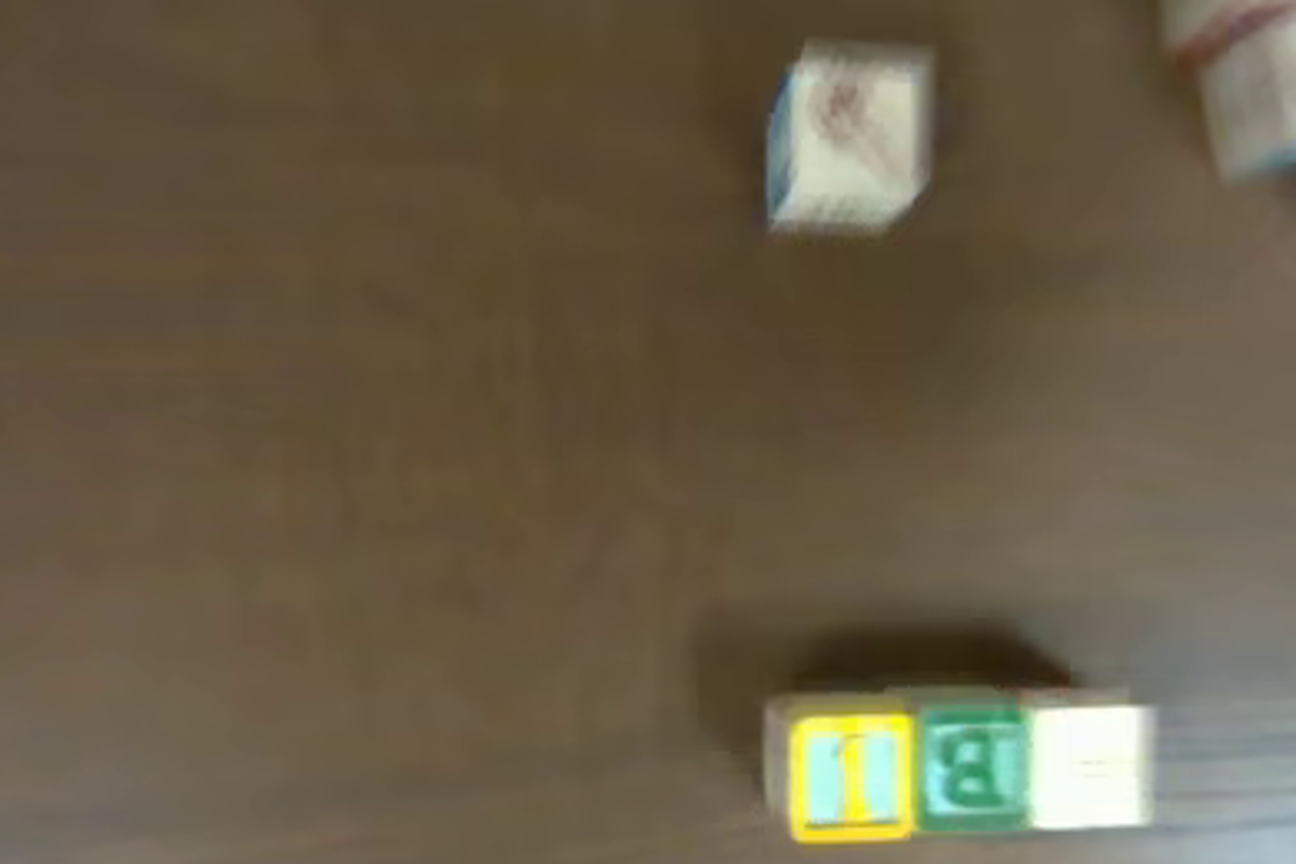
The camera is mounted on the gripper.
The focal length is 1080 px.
Q: For someone facing the lens head-on, which arm, left or right, would have to reach across their body to touch the cube at (849, 144)?
A. left
B. right
A: B
Q: To tow the green-faced block at (975, 732) closer to the centre of the photo, which side of it should the rope be tied to, left or right?
A. right
B. left
A: B
Q: Rejecting the object shown higher in the frame, which of the green-faced block at (975, 732) or the cube at (849, 144) would be chosen?
A. the cube
B. the green-faced block
A: B
